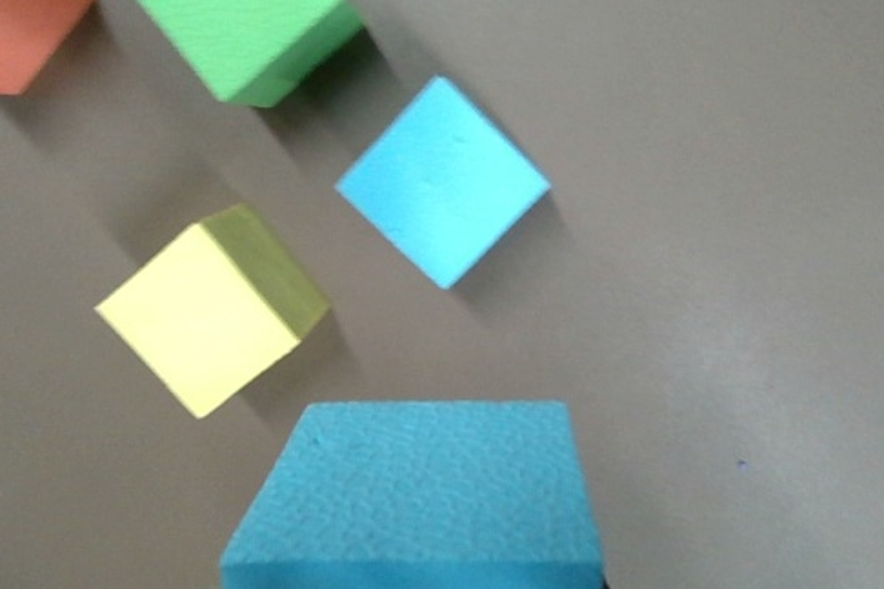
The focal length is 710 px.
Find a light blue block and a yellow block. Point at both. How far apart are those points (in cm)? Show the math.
Light blue block: pixel (444, 186), depth ≈ 27.2 cm
Yellow block: pixel (222, 304), depth ≈ 29.0 cm
Difference across the image ≈ 10.3 cm
Depth difference = 29.0 − 27.2 = 1.8 cm
Total distance = √(difference across the image² + depth difference²) = √(10.3² + 1.8²) = 10.5 cm
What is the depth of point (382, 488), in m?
0.12
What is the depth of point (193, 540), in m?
0.39
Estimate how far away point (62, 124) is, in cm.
33.1
